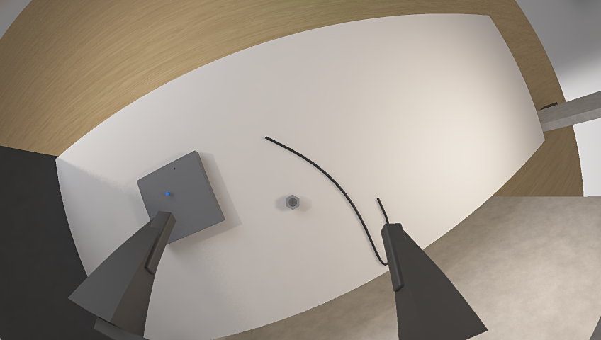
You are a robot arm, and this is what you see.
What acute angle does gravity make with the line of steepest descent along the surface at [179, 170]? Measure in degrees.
90

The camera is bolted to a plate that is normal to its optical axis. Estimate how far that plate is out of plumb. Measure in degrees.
83

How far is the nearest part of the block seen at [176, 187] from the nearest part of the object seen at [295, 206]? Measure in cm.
12.4

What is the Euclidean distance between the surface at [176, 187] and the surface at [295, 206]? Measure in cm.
24.1

